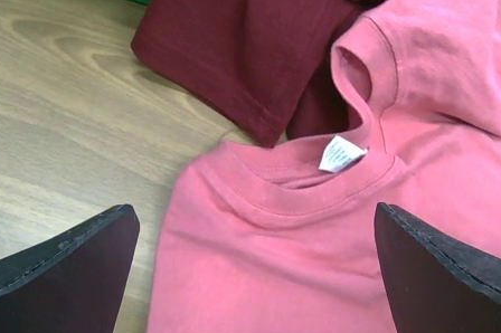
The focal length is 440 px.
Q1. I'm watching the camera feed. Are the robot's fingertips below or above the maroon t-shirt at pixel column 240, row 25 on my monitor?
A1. The robot's fingertips appear below the maroon t-shirt at pixel column 240, row 25 in the picture.

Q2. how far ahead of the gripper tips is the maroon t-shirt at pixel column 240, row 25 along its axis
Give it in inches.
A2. 5.7 inches more.

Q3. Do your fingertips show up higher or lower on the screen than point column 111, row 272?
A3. In the camera image, the fingertips appear higher than point column 111, row 272.

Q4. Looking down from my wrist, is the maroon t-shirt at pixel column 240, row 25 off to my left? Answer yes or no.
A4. Yes

